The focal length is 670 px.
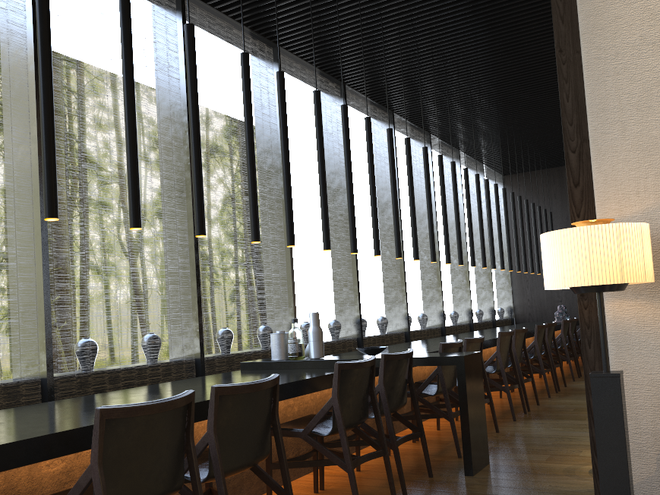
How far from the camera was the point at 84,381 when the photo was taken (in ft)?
14.9

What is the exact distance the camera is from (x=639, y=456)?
2.65 meters

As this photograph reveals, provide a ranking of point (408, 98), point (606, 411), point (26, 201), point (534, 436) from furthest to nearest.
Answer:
point (408, 98), point (534, 436), point (26, 201), point (606, 411)

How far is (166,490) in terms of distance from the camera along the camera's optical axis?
237cm

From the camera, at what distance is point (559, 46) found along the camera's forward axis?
2887 millimetres

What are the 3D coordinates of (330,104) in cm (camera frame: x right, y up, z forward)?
(0, 180, 854)

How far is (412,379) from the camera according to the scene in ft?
14.3

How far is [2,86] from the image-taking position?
4.26 m

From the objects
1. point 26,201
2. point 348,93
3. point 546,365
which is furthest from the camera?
point 348,93

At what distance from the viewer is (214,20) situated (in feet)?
20.8

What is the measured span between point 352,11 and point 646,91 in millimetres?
4290

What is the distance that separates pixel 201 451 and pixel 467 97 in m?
7.74

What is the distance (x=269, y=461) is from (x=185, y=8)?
169 inches

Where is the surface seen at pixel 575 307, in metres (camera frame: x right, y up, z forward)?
(5.13, -1.27, 14.11)

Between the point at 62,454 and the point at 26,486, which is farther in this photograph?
the point at 26,486

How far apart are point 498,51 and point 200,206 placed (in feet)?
16.6

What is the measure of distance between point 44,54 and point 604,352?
2681mm

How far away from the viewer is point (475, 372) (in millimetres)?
4447

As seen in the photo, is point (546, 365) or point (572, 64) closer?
point (572, 64)

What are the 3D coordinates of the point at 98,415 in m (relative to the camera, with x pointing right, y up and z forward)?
(-0.73, -0.53, 2.09)

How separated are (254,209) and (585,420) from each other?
3634 mm

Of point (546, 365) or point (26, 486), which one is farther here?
point (546, 365)

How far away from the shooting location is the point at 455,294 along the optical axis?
11.6m
